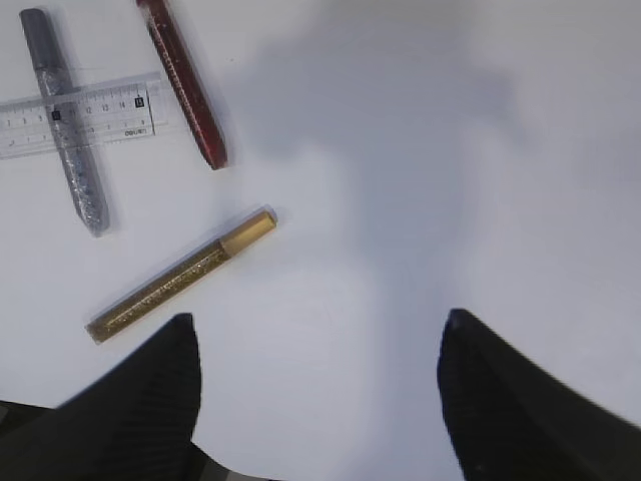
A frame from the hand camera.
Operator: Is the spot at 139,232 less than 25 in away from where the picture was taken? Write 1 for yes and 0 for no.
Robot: 1
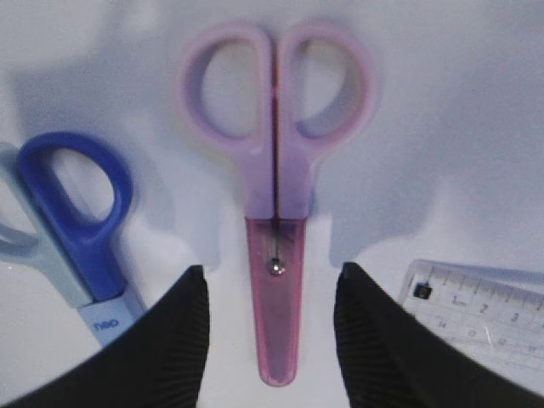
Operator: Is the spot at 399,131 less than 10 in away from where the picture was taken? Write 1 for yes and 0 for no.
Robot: 1
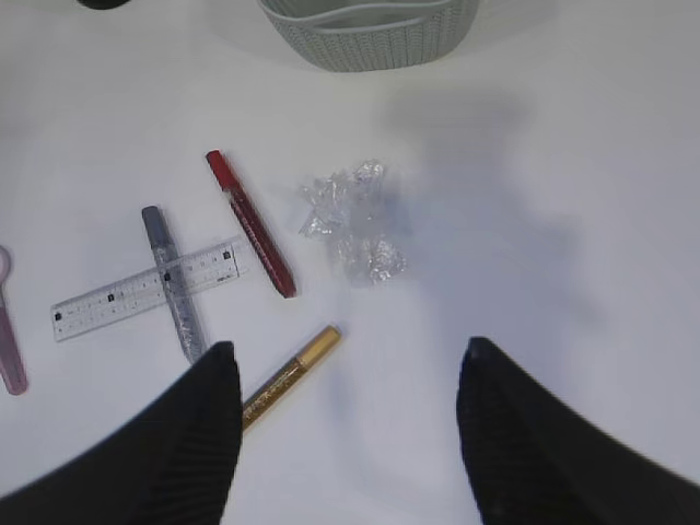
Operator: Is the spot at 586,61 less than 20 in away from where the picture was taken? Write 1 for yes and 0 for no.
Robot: 1
